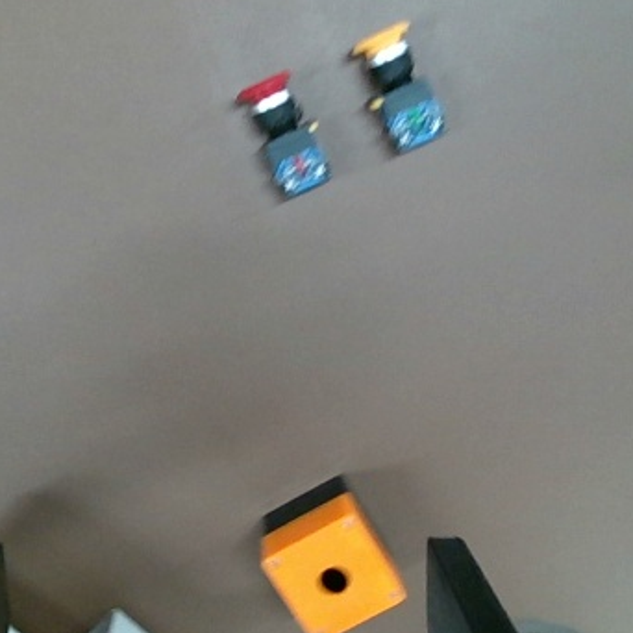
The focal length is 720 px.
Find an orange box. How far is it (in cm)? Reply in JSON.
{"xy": [326, 563], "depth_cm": 49.8}
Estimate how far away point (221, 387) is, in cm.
53.4
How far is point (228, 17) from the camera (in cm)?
48.1
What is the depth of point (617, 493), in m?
0.551
